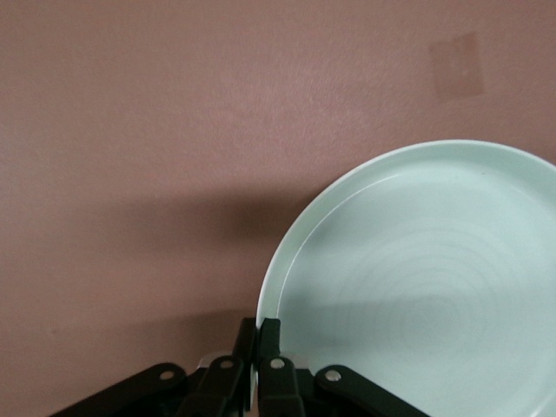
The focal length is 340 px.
[request] Looking at this photo, would you say the spot at (x=409, y=148) is nearer to the camera than the spot at (x=213, y=315)?
[reply] Yes.
[request] Find the green plate. Give the pixel, then the depth in centimeters. Don't guess: give "None" if it isn't shown.
[reply] (x=417, y=287), 17.0cm
